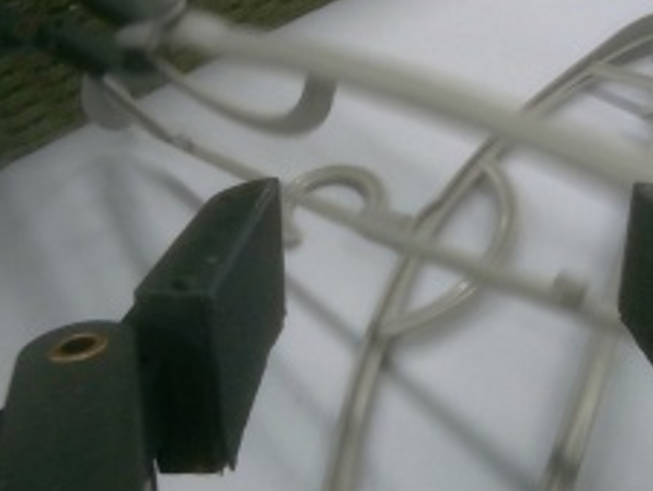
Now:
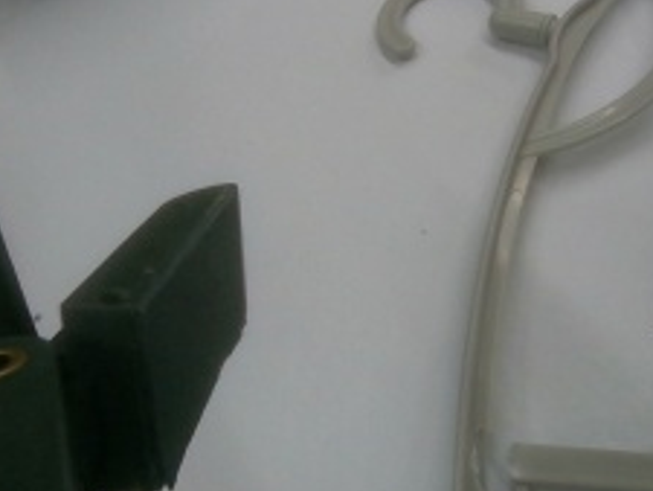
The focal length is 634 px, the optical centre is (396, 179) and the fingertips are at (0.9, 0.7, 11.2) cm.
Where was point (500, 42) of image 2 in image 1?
[368, 233]
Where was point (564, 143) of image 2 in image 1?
[411, 325]
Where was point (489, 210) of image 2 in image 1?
[349, 381]
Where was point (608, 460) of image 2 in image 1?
out of view
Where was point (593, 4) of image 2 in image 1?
[440, 205]
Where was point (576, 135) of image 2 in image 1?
[420, 318]
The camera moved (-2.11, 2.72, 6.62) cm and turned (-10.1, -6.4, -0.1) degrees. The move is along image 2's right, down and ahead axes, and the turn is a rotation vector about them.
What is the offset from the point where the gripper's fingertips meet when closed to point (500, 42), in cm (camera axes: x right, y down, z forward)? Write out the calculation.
In image 1: (368, 233)
Lens distortion: small
Without the rotation = (368, 233) rotated by (10.1, 6.4, 0.1) degrees = (439, 121)
Parallax in y = 121 - 42 = 79 px
Pixels from centre = 121 - 179 = -58 px
Depth = (focal length · move down - pixels from centre · move ahead) / parallax = (634 · 2.72 - (-58) · 6.62) / 79 = (1724.48 - (-383.96)) / 79 = 2108.44 / 79 = 26.7 cm
Right of the camera = (x - centre x) · depth / focal length = (500 - 396) · 26.7 / 634 = 4.4 cm
Down from the camera = (y - centre y) · depth / focal length = (42 - 179) · 26.7 / 634 = -5.8 cm
From the fingertips = (right, down, depth) - fingertips = (4.4, -5.8, 26.7) - (0.9, 0.7, 11.2) = (3.5, -6.5, 15.5) cm
Between the fingers? no
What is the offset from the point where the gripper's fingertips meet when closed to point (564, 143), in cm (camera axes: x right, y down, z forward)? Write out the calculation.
In image 1: (411, 325)
Lens distortion: small
Without the rotation = (411, 325) rotated by (10.1, 6.4, 0.1) degrees = (481, 212)
Parallax in x = 481 - 564 = -83 px
Pixels from centre = 481 - 396 = 85 px
Depth = (focal length · move right - pixels from centre · move ahead) / parallax = (634 · (-2.11) - 85 · 6.62) / (-83) = (-1337.74 - 562.7) / (-83) = -1900.44 / (-83) = 22.9 cm
Right of the camera = (x - centre x) · depth / focal length = (564 - 396) · 22.9 / 634 = 6.1 cm
Down from the camera = (y - centre y) · depth / focal length = (143 - 179) · 22.9 / 634 = -1.3 cm
From the fingertips = (right, down, depth) - fingertips = (6.1, -1.3, 22.9) - (0.9, 0.7, 11.2) = (5.2, -2.0, 11.7) cm
Between the fingers? no
